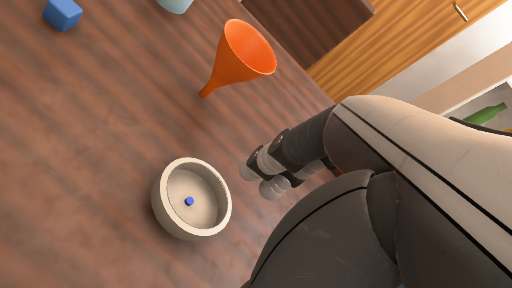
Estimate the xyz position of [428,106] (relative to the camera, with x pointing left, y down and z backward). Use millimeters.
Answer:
(-939, -204, -2005)

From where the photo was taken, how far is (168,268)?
45.5cm

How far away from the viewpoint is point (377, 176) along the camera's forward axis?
3.49 inches

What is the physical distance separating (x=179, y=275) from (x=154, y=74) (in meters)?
0.318

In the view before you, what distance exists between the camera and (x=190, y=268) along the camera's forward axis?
474 mm

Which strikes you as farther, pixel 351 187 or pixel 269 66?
pixel 269 66

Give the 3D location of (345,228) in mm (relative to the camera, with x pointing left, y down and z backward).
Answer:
(-20, 19, -82)

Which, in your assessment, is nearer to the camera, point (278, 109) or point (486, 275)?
point (486, 275)

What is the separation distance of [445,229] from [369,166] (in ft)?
0.113

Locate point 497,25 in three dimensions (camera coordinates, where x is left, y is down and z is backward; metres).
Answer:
(-1.373, -0.674, -2.095)

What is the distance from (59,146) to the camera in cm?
43.8

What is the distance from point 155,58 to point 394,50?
73.02 inches

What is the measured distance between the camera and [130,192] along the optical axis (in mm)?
470

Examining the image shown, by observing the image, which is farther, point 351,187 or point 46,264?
point 46,264

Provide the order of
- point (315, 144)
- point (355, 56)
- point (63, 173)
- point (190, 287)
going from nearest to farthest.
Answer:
1. point (315, 144)
2. point (63, 173)
3. point (190, 287)
4. point (355, 56)

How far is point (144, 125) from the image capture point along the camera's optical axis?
0.536 meters

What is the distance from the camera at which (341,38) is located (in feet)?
4.333

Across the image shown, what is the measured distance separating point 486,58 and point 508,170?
2224 millimetres

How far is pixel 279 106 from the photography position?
2.637 feet

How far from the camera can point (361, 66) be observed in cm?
226.0

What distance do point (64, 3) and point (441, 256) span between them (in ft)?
1.866

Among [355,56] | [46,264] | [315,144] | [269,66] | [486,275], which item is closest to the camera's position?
[486,275]

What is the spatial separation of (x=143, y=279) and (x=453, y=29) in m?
2.113
